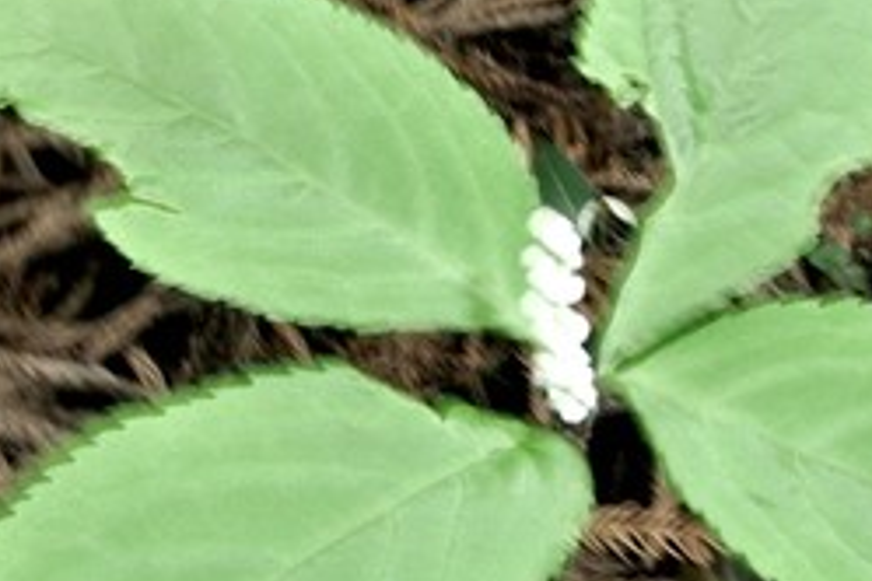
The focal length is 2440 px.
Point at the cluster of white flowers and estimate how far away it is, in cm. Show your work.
Position in the image: (558, 316)
Edges: (544, 208), (572, 425)
Size in the image = √((572 − 544)² + (425 − 208)²) = 219 px
Actual size ≈ 2.6 cm
Distance from the camera = focal length × actual size ÷ size in the image = 2440 × 2.6 ÷ 219 = 29.0 cm
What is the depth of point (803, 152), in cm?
29.7
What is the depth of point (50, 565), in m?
0.254
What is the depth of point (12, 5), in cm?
29.1
